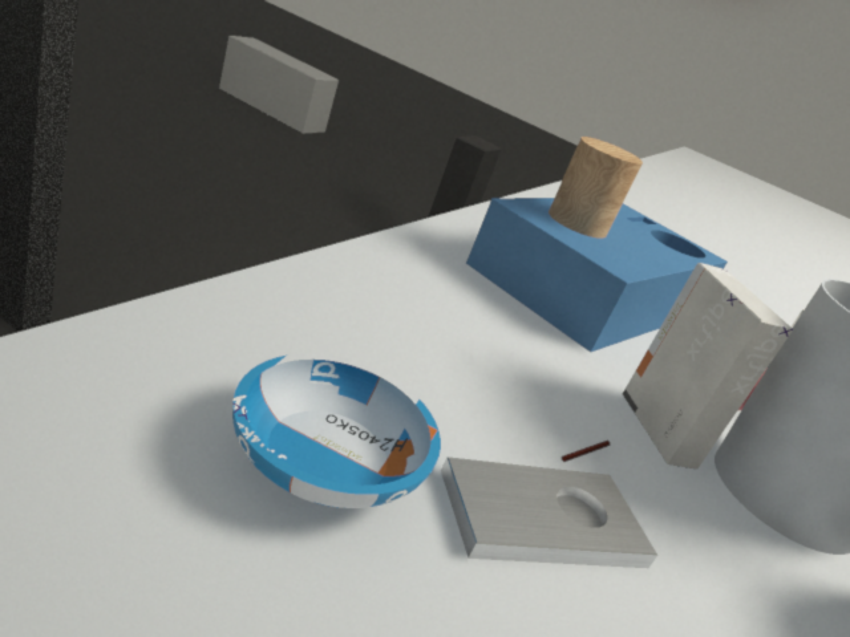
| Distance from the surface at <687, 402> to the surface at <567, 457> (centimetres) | 8 cm |
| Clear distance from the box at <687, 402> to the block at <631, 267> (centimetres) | 4 cm |
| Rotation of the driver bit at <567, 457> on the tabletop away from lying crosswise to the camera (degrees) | 39° |
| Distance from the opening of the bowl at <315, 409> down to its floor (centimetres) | 2 cm |
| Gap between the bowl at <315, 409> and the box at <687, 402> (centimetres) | 15 cm |
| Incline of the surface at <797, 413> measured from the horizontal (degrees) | 88° |
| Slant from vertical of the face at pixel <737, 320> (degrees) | 0° |
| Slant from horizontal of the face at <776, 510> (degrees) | 87° |
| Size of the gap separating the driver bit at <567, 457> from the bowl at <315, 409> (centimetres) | 8 cm |
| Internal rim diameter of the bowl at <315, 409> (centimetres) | 8 cm |
